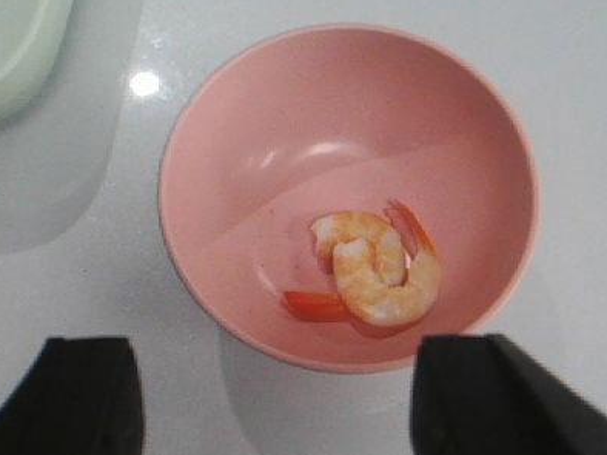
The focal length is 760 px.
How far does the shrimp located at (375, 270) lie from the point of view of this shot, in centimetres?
29.8 centimetres
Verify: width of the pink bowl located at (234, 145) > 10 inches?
No
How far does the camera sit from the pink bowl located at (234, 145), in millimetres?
307 millimetres
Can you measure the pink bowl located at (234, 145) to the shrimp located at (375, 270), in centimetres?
7.5 centimetres
